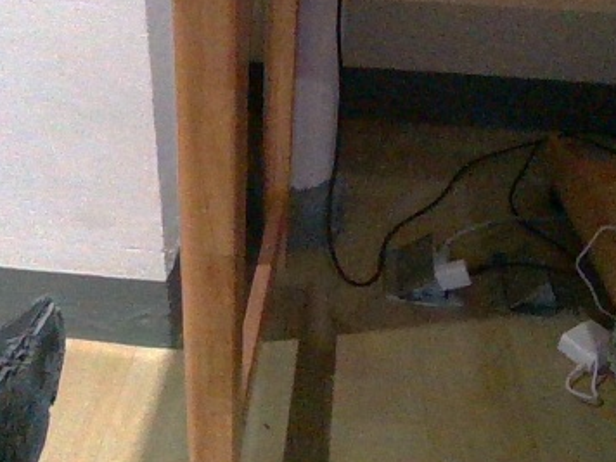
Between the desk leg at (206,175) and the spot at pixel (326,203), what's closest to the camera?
the desk leg at (206,175)
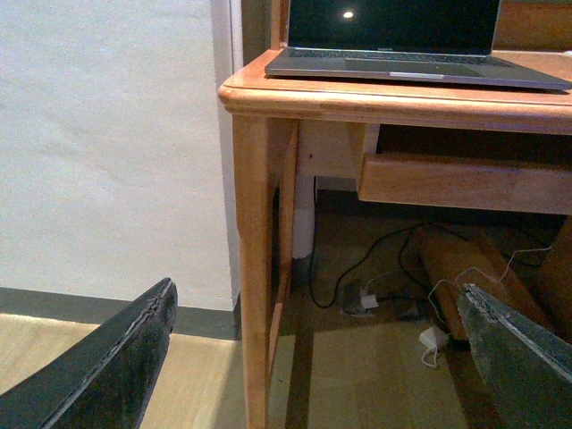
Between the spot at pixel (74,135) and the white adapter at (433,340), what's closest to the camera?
the spot at pixel (74,135)
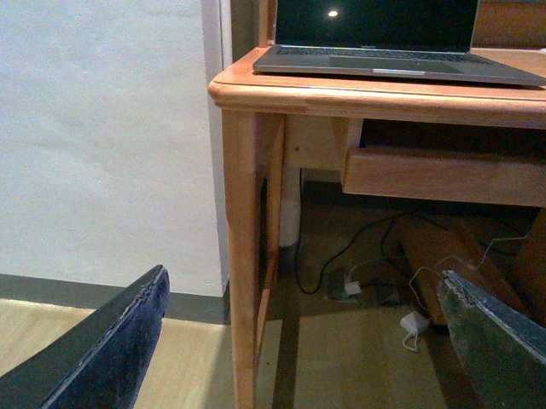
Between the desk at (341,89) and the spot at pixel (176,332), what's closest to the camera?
the desk at (341,89)
